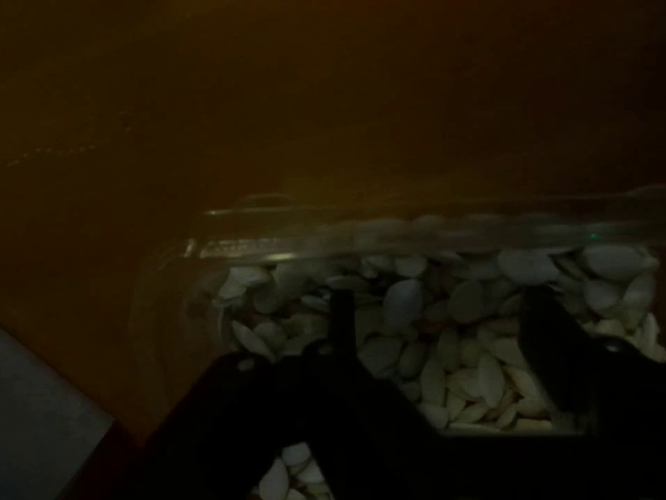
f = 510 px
The distance between the lens and the surface at (505,79) is 17 cm.
The range from the camera to the surface at (175,203) is 20 cm.
The camera depth at the surface at (125,382) is 23 cm.
The distance of the surface at (340,26) from the surface at (461,101) is about 5 cm.
The distance from the surface at (269,139) to the surface at (125,382) is 13 cm.
Along the camera's viewing axis, the surface at (340,26) is 17 cm out.
Relative to the camera, the surface at (269,139) sits at a depth of 19 cm.
